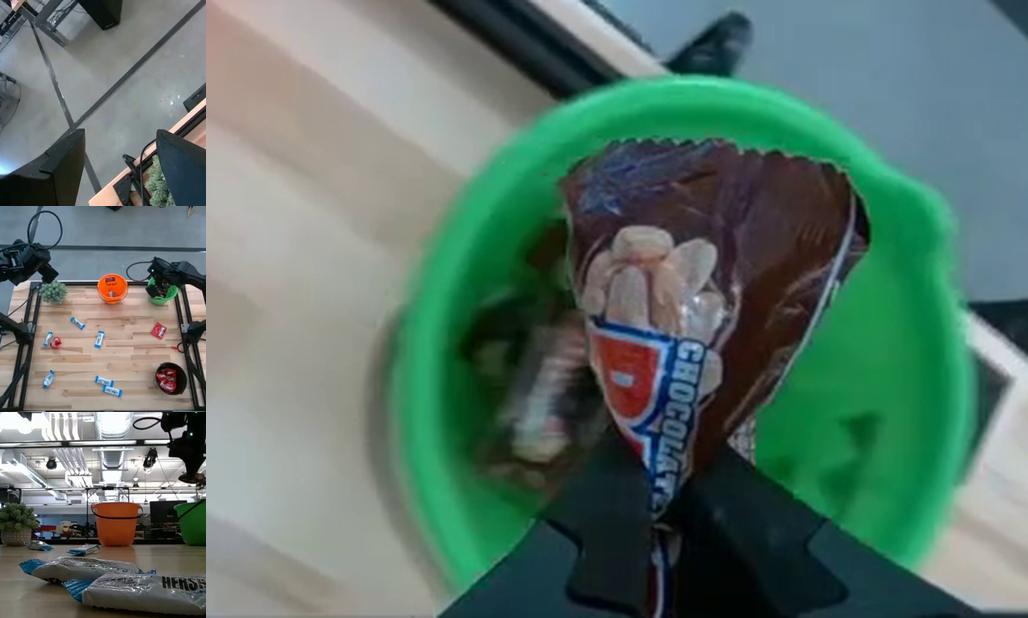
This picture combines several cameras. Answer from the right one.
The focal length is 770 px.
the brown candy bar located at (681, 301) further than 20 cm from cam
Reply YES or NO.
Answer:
NO
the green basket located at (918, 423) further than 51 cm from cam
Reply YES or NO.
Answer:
NO
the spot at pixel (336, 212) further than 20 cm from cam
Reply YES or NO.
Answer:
YES
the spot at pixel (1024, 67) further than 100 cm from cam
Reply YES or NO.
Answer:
YES
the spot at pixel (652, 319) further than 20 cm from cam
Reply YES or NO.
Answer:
NO
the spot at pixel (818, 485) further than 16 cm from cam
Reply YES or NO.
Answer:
YES
